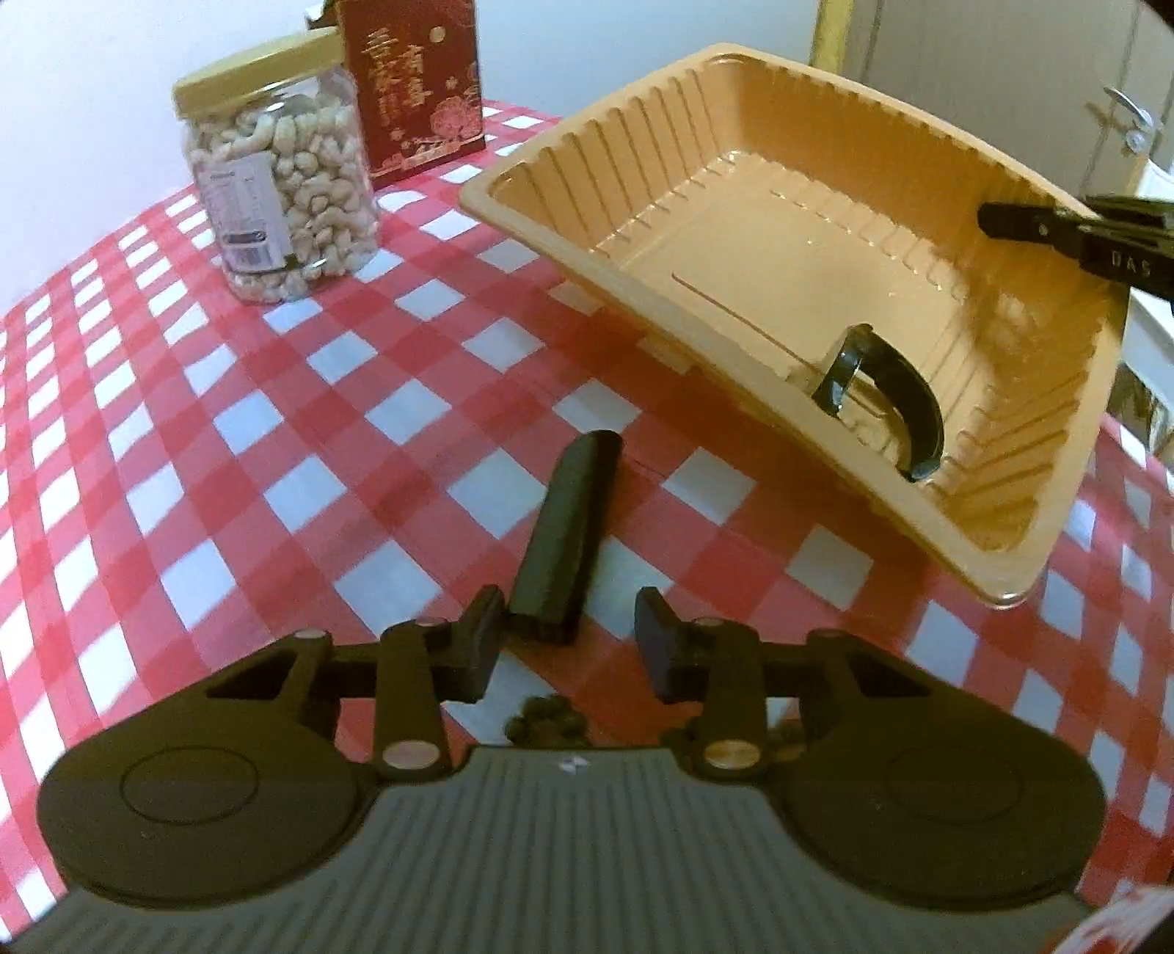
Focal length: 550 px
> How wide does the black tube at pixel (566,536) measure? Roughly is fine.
Maybe 0.02 metres.
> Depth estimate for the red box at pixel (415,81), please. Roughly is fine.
0.30 metres from the camera.
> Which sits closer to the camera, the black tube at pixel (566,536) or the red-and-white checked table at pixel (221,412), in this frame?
That would be the black tube.
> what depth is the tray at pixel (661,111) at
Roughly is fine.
Roughly 0.25 metres.
